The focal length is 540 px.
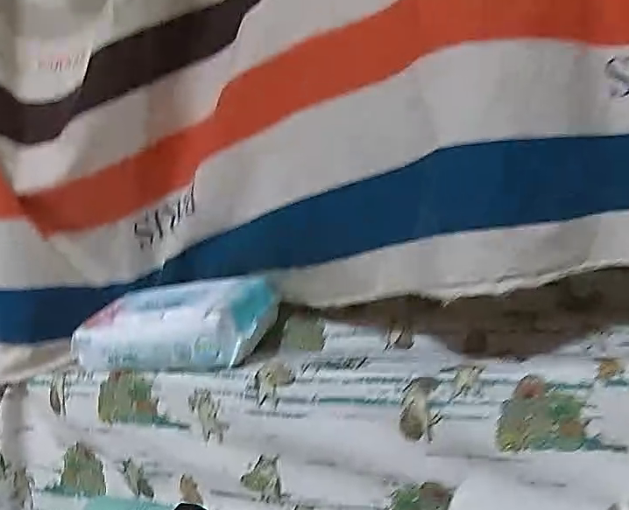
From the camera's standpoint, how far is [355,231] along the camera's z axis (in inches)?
18.69

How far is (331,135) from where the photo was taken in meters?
0.467

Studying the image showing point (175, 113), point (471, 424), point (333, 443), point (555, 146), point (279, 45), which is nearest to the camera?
point (555, 146)

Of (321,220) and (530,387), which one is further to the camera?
(321,220)

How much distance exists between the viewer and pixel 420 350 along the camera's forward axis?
19.03 inches

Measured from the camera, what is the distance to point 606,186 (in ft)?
1.254

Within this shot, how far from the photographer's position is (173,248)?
1.981ft

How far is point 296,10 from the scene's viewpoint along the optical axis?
0.467 metres

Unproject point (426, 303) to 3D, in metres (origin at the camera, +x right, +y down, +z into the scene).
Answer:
(0.120, 0.052, 0.568)

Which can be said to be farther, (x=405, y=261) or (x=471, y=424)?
(x=405, y=261)

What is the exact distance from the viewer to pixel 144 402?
50.3cm

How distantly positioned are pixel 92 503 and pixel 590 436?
39.2cm

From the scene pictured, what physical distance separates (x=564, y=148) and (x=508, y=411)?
0.211 meters

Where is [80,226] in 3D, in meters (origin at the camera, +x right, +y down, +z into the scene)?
(-0.276, -0.043, 0.588)

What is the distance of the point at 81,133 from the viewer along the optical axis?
0.543 metres

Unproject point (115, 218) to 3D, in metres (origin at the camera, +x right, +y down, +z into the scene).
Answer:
(-0.230, -0.048, 0.589)

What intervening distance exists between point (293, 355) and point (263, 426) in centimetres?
8.5

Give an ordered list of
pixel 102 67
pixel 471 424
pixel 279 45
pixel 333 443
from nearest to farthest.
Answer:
pixel 471 424
pixel 333 443
pixel 279 45
pixel 102 67

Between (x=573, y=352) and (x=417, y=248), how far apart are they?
166 mm

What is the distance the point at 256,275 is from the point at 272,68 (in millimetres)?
208

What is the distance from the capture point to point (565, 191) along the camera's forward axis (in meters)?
0.368

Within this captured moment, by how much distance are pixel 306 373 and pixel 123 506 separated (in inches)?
7.47

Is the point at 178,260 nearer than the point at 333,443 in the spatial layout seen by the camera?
No
